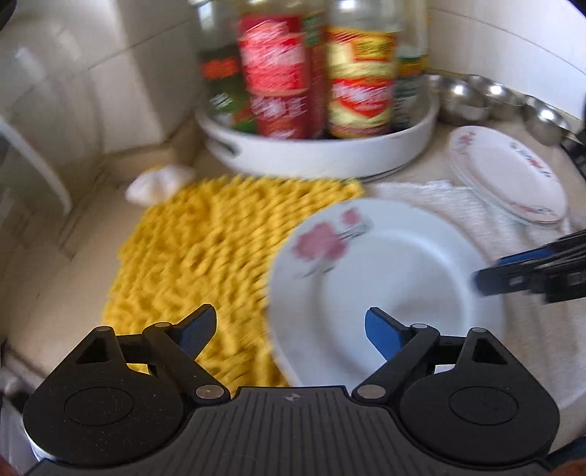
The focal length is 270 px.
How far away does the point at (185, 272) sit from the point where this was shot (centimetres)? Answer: Around 21.2 centimetres
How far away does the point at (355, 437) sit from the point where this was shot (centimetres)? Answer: Around 4.5 centimetres
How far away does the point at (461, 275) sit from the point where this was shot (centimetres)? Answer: Around 18.8 centimetres
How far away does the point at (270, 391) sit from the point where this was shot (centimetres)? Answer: Around 6.1 centimetres
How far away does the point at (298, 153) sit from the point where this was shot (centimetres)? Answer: Around 23.1 centimetres
